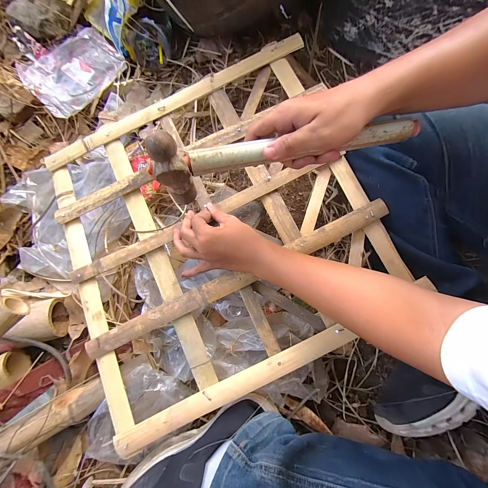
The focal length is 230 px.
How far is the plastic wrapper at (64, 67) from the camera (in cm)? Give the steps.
Opposite edges: (36, 97), (105, 39)
Physical size across the view ≈ 21.0 cm
Size in pixels = sqrt((105 - 36)^2 + (97 - 39)^2) = 90 px
Depth = focal length * physical size / size in pixels = 230 * 21.0 / 90 = 53.7 cm
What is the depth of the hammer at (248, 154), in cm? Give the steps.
Opposite edges: (143, 143), (418, 129)
Physical size across the view ≈ 29.9 cm
Size in pixels = sqrt((418 - 143)^2 + (143 - 129)^2) = 275 px
Depth = focal length * physical size / size in pixels = 230 * 29.9 / 275 = 25.0 cm
